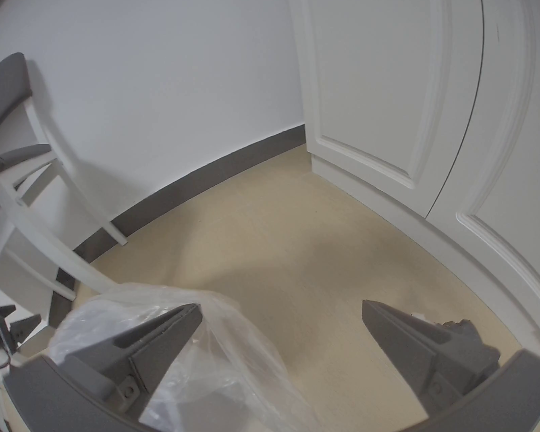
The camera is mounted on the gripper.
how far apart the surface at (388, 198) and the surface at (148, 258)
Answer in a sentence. Measured point to point, the surface at (388, 198) and the surface at (148, 258) are 698 mm apart.
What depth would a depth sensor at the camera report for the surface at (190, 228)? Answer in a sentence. In this image, the depth of the surface at (190, 228) is roughly 531 mm.
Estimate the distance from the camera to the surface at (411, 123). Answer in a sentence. The distance from the camera to the surface at (411, 123) comes out to 226 mm.
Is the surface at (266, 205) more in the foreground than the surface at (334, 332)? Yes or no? no
